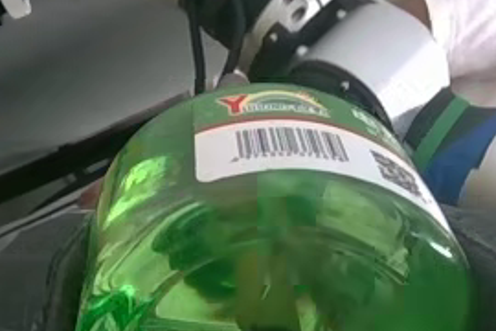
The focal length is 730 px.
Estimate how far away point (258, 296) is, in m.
0.076
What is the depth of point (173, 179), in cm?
7.7
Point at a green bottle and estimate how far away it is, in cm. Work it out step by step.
Position in the image: (274, 324)
Endpoints: (90, 257), (467, 319)
Size in pixels = √((467 − 90)² + (319 − 257)²) = 382 px
Physical size ≈ 4.0 cm
Depth = focal length × physical size ÷ size in pixels = 730 × 4.0 ÷ 382 = 7.6 cm
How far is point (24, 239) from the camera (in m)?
0.085
